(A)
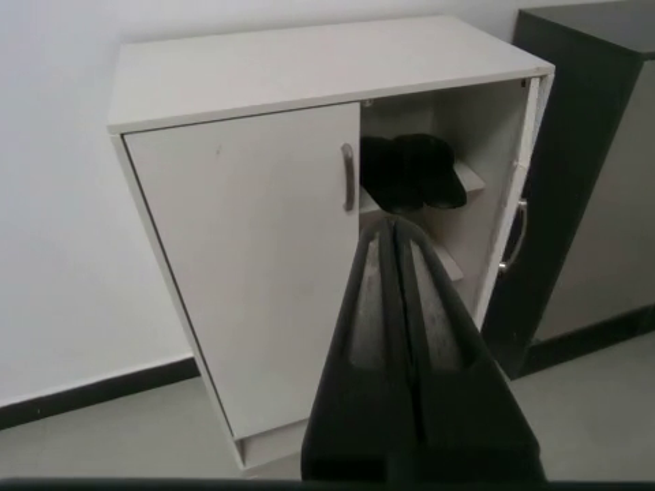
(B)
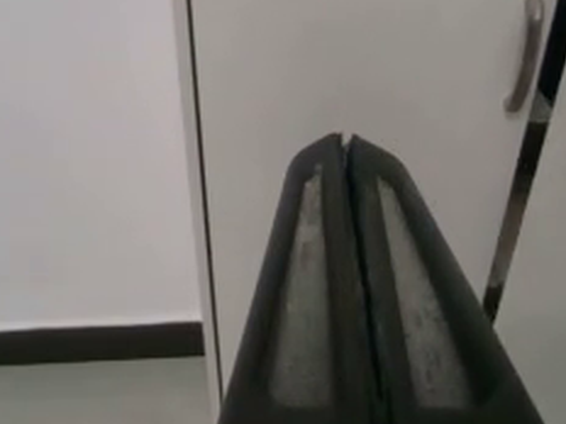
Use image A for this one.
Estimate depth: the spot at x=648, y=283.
About 41.1in.
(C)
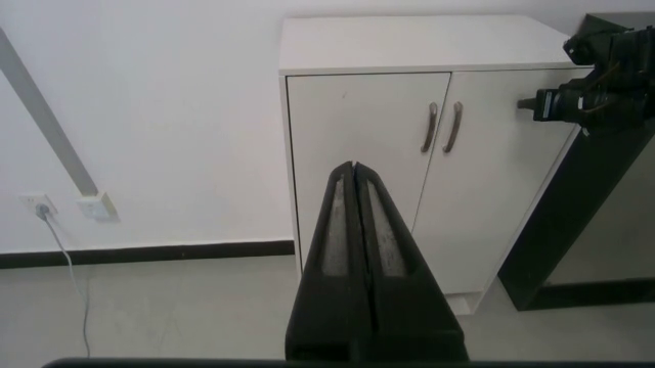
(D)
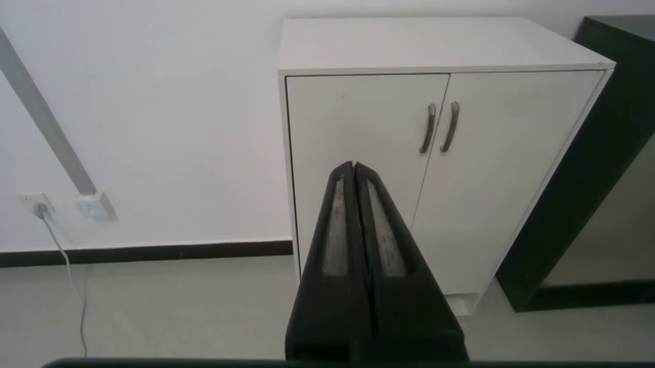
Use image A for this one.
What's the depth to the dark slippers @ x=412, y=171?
About 30.1in.
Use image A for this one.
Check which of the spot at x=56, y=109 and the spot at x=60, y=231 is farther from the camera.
The spot at x=60, y=231.
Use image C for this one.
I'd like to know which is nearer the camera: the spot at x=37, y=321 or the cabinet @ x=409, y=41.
The cabinet @ x=409, y=41.
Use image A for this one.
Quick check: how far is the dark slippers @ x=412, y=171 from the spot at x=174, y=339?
About 27.0in.
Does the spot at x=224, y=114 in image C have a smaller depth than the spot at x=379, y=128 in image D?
No.
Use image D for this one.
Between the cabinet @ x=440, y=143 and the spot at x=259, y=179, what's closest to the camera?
The cabinet @ x=440, y=143.
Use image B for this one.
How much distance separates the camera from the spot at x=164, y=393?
About 46.6in.
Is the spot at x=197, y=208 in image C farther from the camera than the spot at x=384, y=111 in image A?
Yes.
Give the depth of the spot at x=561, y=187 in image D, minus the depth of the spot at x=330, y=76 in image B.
10.9in.
